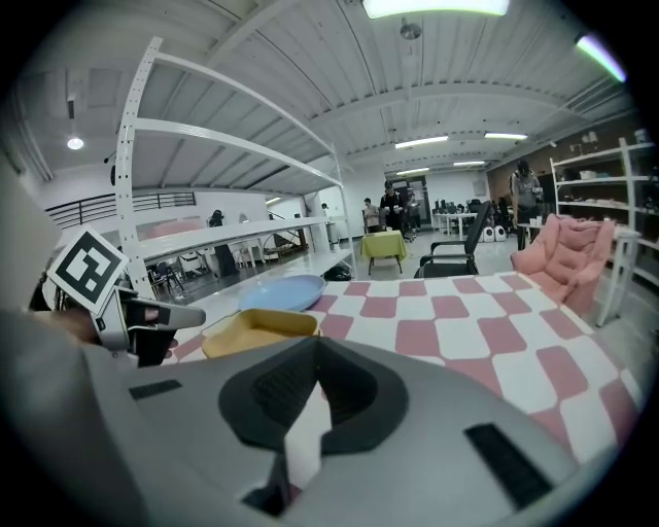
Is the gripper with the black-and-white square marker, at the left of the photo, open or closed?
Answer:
It's hard to tell
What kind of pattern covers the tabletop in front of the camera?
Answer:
The tabletop has a pink and white checkered pattern.
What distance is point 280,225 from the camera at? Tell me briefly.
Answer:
Point 280,225 sits about 81.3 cm away.
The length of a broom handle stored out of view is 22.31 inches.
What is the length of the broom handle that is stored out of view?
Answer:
22.31 inches
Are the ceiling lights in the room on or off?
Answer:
They are on
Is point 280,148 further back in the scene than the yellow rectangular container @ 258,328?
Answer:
Yep.
